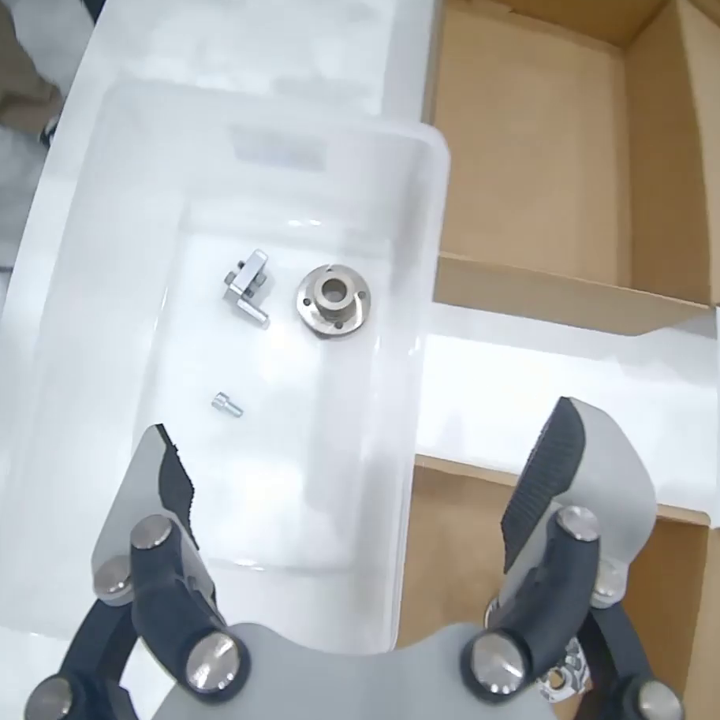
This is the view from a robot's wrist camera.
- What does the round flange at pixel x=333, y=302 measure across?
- 5.7 centimeters
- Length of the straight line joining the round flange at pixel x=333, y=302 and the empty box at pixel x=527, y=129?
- 24.5 centimeters
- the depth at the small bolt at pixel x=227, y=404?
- 27.0 centimeters
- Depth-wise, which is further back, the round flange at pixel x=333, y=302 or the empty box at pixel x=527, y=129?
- the empty box
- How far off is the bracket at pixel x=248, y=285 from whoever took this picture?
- 28.5 centimeters
